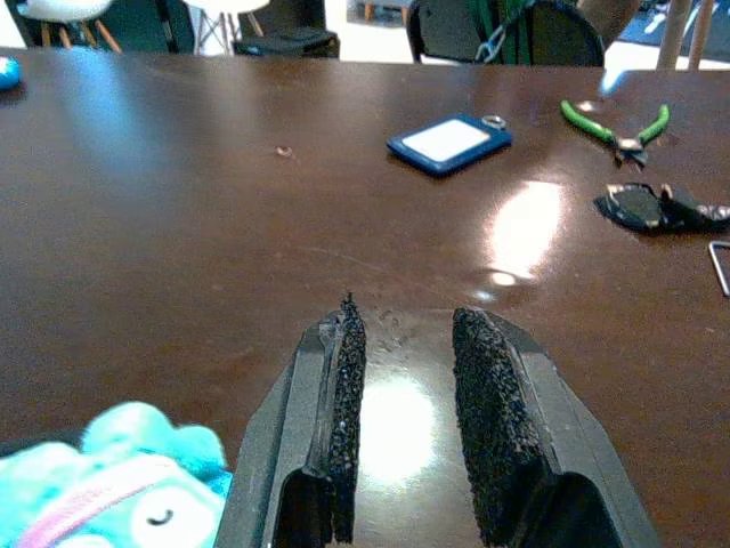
estimated depth of point (714, 194) (cm): 37.3
Euclidean distance point (714, 194) to point (347, 106) (cm): 37.4
distant one of point (160, 134), point (262, 226): point (160, 134)
spatial distance point (160, 134) to point (595, 105) (cm): 48.1
